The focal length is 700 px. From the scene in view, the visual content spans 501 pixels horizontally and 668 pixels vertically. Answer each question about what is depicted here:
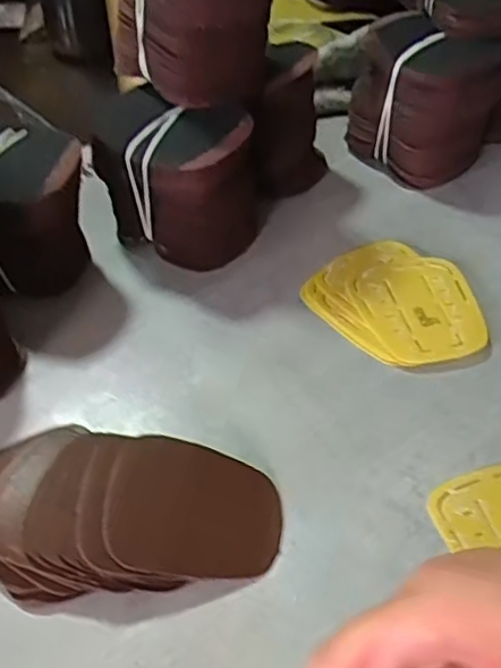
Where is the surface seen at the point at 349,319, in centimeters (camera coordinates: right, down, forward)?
(6.1, -0.8, 43.0)

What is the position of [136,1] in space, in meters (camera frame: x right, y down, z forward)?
(-0.065, -0.188, 0.414)

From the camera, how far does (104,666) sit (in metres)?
0.289

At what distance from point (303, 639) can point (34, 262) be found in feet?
0.872

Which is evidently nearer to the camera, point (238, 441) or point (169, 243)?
point (238, 441)

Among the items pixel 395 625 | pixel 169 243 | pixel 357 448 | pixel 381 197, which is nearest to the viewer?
pixel 395 625

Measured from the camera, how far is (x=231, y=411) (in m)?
0.384

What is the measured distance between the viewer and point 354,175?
1.792 feet

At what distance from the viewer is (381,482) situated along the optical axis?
35.1 centimetres

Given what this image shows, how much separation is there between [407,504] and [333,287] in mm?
156

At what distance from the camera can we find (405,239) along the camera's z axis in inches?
19.31

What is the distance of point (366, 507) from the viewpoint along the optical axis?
34.0 centimetres

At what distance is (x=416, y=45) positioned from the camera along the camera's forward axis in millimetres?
497

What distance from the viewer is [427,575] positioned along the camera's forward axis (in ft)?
0.701

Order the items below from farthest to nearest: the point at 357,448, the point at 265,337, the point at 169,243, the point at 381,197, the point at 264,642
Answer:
the point at 381,197 > the point at 169,243 > the point at 265,337 > the point at 357,448 > the point at 264,642

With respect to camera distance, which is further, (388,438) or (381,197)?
(381,197)

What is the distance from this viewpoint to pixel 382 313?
16.98 inches

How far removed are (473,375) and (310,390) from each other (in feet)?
0.312

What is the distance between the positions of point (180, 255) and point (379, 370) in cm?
15.9

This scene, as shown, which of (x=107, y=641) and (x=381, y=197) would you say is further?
(x=381, y=197)

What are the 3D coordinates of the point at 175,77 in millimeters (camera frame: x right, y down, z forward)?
(-44, -149, 423)

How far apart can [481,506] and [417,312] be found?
0.133 m

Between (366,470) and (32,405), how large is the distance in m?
0.187
